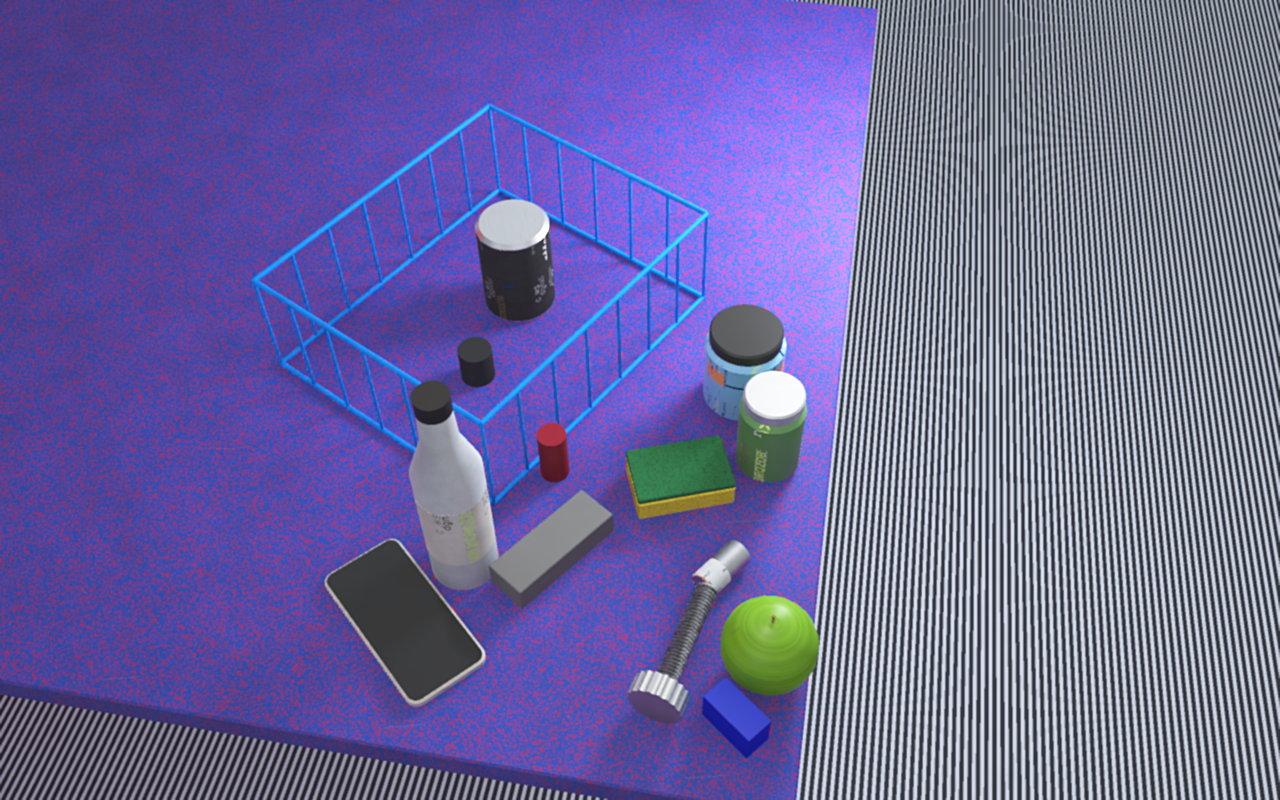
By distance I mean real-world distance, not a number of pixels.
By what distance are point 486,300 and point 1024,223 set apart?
155.3 centimetres

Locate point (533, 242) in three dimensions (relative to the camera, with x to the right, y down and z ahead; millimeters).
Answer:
(-105, -155, 1237)

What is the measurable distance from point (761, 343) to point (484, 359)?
27.4 centimetres

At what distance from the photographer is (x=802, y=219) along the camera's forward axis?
1.414 meters

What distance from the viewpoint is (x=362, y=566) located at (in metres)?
1.114

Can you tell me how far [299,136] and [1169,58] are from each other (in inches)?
85.64

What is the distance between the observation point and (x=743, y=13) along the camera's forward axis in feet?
5.495

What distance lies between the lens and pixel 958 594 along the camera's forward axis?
1.980m

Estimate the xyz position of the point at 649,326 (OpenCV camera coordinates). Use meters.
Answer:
(0.009, -0.073, 1.254)

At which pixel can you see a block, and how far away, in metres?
(736, 717), 0.994 metres

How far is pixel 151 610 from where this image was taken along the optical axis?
1097mm

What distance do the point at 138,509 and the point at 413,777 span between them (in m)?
0.778

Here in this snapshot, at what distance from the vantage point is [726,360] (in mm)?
1166

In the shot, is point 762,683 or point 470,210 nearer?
point 762,683

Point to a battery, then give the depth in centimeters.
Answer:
(723, 565), 109.2 centimeters

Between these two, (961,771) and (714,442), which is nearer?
(714,442)

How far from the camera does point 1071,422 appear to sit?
220.1cm

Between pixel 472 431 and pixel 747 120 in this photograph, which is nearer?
pixel 472 431

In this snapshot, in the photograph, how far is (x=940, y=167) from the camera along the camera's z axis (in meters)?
2.643
